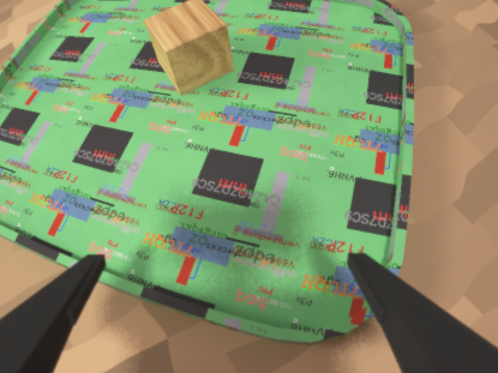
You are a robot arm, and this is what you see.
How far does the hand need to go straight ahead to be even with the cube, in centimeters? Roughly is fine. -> 12 centimetres
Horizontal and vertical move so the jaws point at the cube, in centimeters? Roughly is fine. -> left 2 centimetres, then up 6 centimetres
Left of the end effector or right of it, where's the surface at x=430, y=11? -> right
